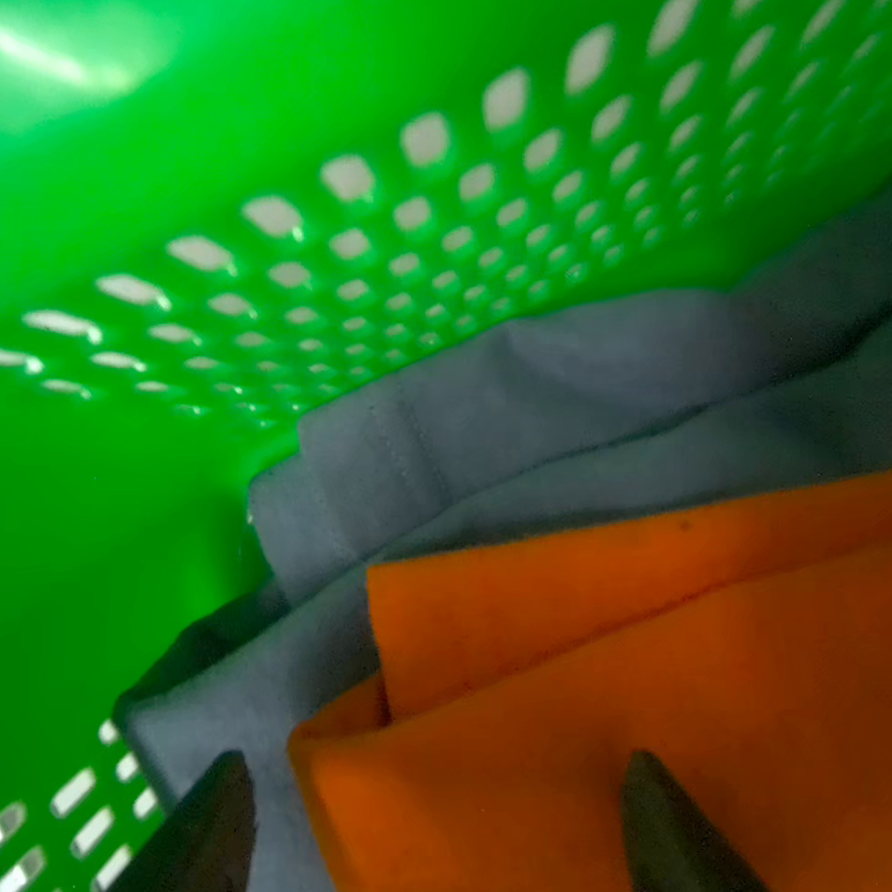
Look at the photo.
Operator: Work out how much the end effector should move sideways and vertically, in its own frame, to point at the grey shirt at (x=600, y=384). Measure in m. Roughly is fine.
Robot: Move the gripper 0.03 metres to the right and 0.04 metres up.
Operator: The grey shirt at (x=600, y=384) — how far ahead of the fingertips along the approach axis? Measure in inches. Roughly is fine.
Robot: 2 inches along the approach axis.
